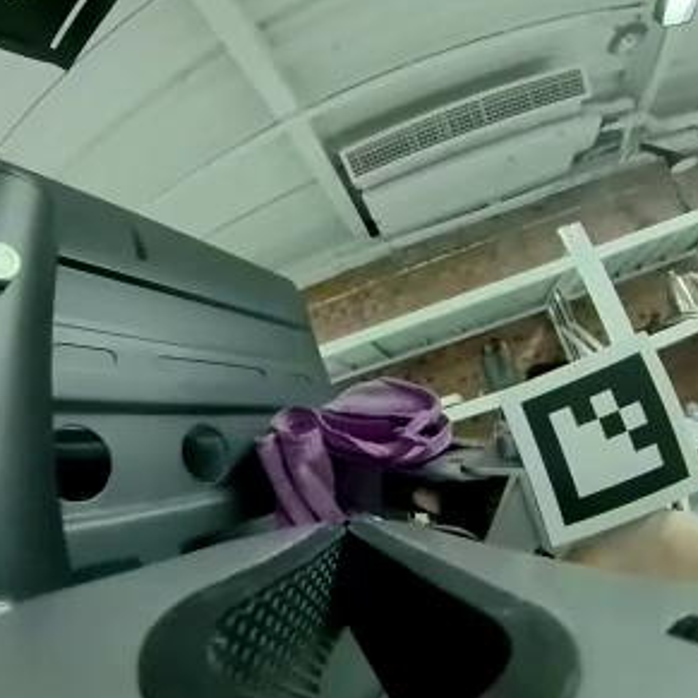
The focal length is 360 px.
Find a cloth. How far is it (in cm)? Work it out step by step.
Location: (382, 423)
Endpoints: (270, 479), (445, 419)
Size in pixels = √((445 − 270)² + (479 − 419)²) = 185 px
Actual size ≈ 9.3 cm
Depth = focal length × actual size / size in pixels = 360 × 9.3 / 185 = 18.1 cm
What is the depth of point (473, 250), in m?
2.124
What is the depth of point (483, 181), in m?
1.823
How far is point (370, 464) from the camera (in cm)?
17.4
